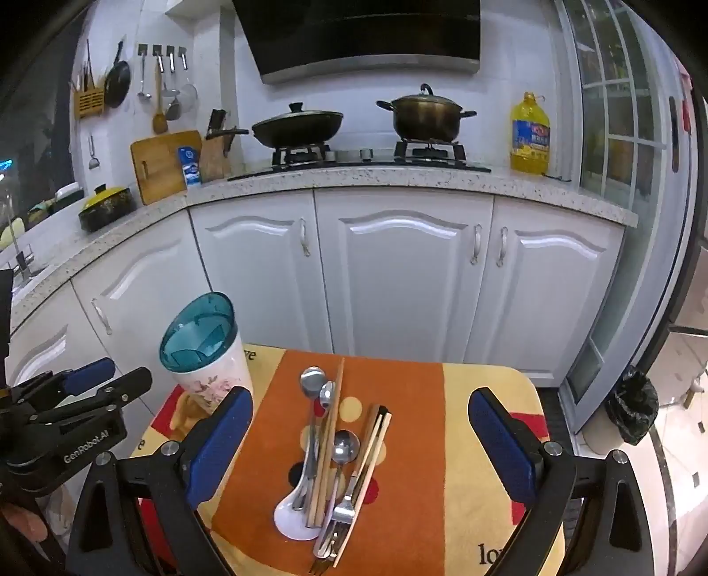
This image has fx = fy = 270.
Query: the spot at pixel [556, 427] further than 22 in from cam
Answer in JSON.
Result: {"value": true}
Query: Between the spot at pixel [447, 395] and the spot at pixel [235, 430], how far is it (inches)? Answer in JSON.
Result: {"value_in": 13.0}
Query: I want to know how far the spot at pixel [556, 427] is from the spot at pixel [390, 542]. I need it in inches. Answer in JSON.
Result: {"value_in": 36.8}
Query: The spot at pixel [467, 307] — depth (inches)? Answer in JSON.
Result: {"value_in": 28.8}
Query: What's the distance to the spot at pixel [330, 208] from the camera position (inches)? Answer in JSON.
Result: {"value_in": 25.6}
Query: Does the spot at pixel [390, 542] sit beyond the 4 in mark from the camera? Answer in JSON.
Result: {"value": true}
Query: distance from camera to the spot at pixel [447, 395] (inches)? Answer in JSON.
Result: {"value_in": 14.3}
